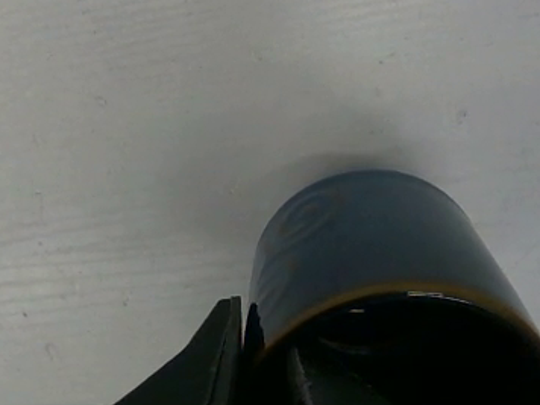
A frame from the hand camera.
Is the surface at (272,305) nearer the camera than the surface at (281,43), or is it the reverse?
The closer one is the surface at (272,305).
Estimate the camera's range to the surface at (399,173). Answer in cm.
Maybe 18.6 cm.
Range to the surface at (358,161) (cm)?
It's about 19.1 cm away.
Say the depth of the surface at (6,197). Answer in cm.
It's 19.1 cm away.
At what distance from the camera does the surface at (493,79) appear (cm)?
About 18.6 cm.
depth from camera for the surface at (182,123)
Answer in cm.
Somewhere near 18.6 cm.
